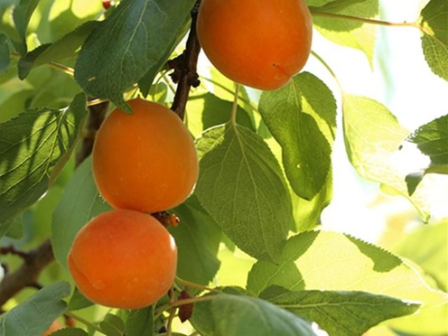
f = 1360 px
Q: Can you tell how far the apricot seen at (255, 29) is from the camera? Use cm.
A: roughly 54.0 cm
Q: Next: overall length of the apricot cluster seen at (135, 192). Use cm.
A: roughly 8.1 cm
